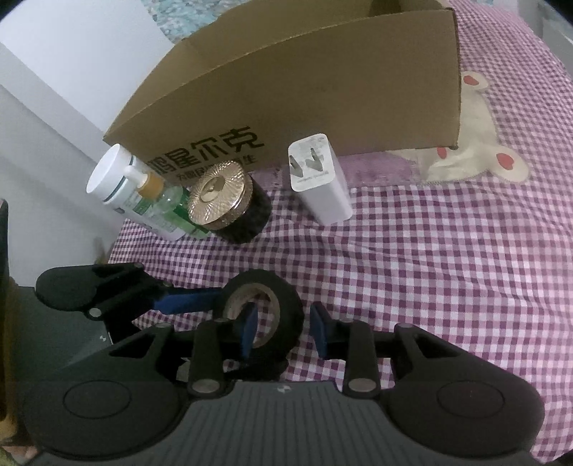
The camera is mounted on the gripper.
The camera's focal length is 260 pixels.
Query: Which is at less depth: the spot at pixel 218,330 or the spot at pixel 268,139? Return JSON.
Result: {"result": "spot at pixel 218,330"}
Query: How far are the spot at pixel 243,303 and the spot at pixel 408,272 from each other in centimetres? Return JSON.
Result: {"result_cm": 10.6}
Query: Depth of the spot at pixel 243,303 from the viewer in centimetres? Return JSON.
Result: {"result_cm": 16.7}
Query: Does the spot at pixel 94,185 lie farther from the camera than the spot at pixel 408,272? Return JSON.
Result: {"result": true}
